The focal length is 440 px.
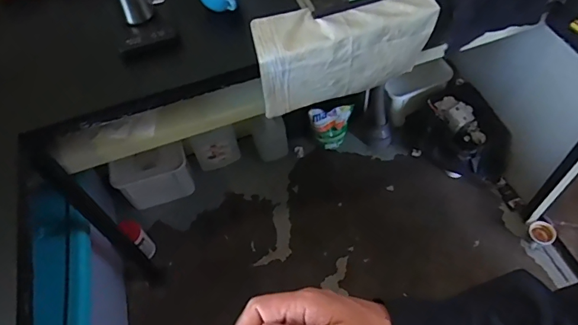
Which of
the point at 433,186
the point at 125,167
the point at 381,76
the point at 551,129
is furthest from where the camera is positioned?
the point at 433,186

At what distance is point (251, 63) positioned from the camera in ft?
2.895

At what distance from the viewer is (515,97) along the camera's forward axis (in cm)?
148.2

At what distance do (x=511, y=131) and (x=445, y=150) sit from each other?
24.2 centimetres

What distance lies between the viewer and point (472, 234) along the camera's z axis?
164.9 centimetres

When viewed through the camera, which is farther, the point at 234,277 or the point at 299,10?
the point at 234,277

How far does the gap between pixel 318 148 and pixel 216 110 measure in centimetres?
89.7

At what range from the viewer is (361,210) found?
5.713 feet

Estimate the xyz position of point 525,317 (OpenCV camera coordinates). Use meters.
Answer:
(0.194, 0.127, 0.357)

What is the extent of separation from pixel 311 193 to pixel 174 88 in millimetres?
994

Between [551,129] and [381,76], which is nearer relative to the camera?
[381,76]

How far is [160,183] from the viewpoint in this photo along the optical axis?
1666mm

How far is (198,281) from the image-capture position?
63.89 inches

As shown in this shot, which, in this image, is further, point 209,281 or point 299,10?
point 209,281

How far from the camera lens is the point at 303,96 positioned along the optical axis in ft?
3.329

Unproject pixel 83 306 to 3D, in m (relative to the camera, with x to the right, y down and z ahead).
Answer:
(-0.558, 0.391, 1.183)

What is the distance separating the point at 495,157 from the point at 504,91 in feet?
1.010

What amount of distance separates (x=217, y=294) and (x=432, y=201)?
2.986 feet

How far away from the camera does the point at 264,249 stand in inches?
64.72

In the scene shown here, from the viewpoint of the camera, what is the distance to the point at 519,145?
62.70 inches

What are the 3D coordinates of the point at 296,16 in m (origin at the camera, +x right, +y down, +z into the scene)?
(0.017, -0.305, 0.916)

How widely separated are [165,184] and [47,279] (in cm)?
61.3

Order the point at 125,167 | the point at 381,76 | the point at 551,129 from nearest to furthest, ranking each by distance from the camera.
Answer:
the point at 381,76 < the point at 551,129 < the point at 125,167
